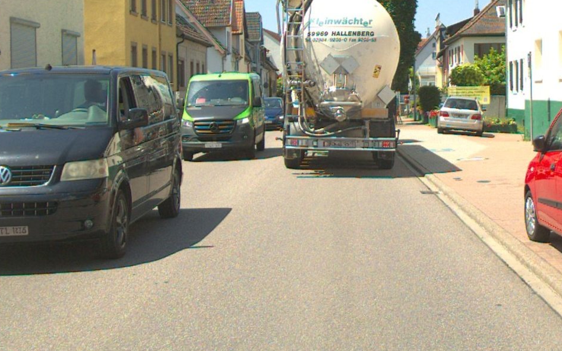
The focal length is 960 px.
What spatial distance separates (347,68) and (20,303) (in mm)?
12105

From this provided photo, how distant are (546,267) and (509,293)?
0.99 metres

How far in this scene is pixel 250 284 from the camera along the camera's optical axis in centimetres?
824

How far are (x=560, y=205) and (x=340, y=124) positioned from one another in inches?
432

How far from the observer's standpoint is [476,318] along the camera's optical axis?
269 inches

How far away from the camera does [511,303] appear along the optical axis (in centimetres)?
739

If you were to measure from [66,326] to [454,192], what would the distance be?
32.0 ft

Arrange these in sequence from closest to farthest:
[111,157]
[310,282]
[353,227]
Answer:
[310,282] → [111,157] → [353,227]

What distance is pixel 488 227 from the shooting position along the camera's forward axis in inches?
464

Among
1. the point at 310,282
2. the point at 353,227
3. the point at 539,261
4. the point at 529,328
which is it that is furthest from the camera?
the point at 353,227

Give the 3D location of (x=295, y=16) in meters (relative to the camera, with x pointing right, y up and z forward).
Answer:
(0.29, 3.07, 19.37)

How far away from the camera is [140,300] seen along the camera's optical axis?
7.58 metres

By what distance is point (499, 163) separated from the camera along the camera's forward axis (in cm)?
2171

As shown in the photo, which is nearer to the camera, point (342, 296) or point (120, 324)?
point (120, 324)

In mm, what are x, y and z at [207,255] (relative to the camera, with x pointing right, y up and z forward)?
(-728, -748, 9689)

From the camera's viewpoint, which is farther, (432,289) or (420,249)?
(420,249)

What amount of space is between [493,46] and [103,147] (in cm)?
7087

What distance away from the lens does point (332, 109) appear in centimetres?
1915

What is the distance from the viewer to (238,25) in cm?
7834

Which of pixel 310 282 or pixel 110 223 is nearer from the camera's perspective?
pixel 310 282

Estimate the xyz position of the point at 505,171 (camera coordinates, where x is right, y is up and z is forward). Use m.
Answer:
(4.53, 0.06, 19.13)

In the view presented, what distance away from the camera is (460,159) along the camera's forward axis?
23354 millimetres

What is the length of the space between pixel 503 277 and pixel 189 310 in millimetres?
2863
